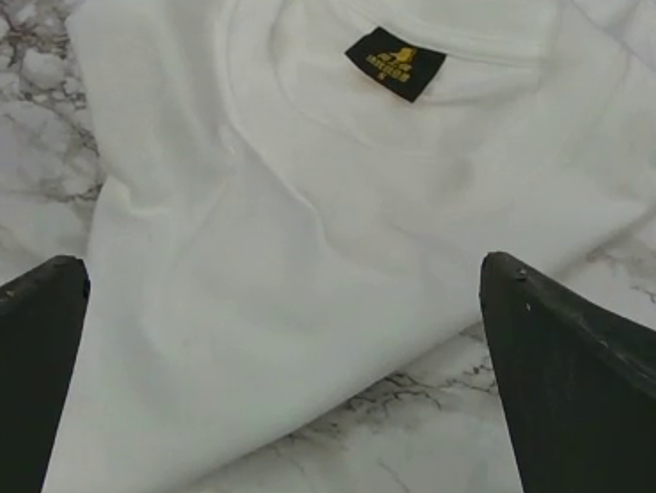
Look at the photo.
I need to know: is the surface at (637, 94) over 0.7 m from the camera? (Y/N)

N

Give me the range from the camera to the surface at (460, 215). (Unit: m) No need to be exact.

0.31 m

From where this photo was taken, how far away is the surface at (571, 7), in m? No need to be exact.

0.30 m

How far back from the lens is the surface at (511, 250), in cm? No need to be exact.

30 cm

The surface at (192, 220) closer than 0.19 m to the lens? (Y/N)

N

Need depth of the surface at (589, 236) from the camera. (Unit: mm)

301 mm

